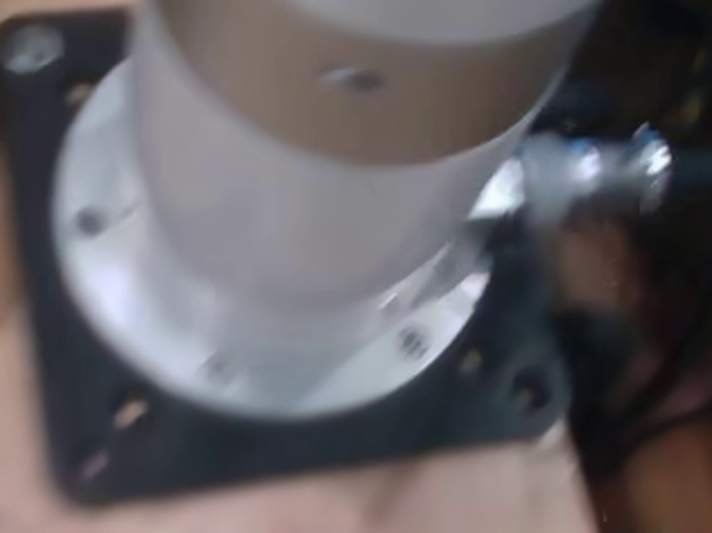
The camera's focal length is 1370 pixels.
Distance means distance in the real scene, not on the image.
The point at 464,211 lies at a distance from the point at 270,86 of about 0.087 m.
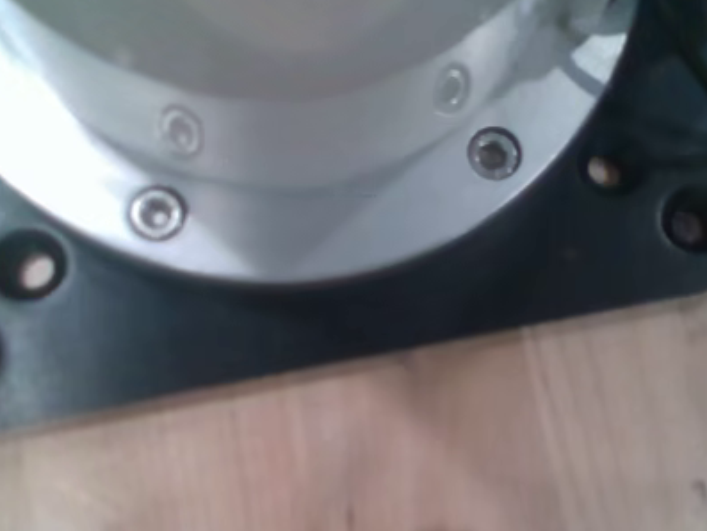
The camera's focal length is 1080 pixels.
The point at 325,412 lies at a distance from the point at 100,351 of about 0.038 m.
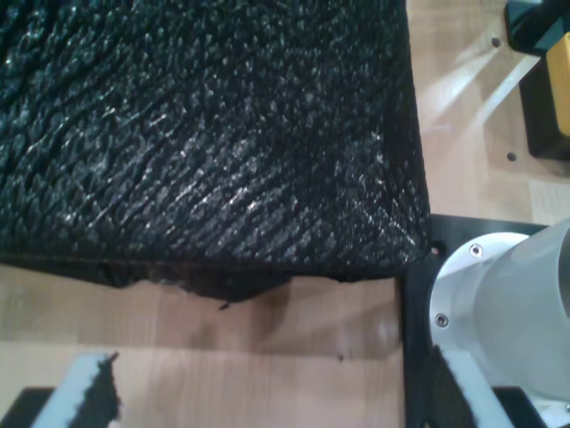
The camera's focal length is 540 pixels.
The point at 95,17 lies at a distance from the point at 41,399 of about 0.215 m.
